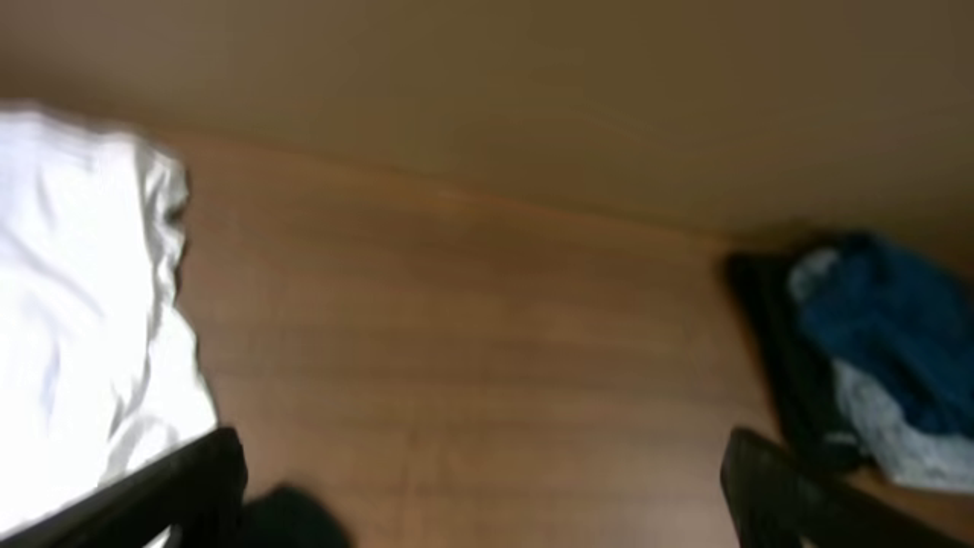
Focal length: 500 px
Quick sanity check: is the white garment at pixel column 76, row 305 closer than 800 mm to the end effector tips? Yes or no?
Yes
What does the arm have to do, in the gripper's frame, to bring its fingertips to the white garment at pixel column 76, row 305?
Left by 330 mm, down by 122 mm, forward by 271 mm
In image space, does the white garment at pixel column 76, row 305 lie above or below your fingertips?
Above
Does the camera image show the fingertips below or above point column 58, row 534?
Above
